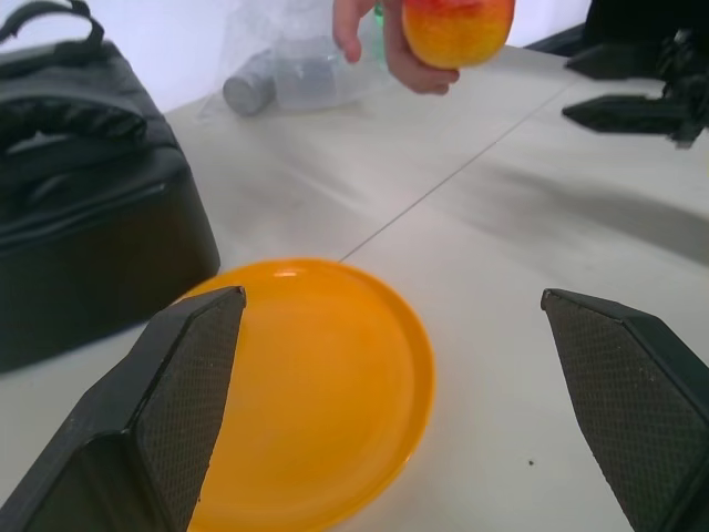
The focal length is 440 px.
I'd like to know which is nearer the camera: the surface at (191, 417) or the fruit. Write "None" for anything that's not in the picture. the surface at (191, 417)
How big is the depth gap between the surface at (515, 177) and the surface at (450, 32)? 19.9 cm
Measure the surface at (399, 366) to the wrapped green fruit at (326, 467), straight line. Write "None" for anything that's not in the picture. None
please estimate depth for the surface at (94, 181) 28.4 cm
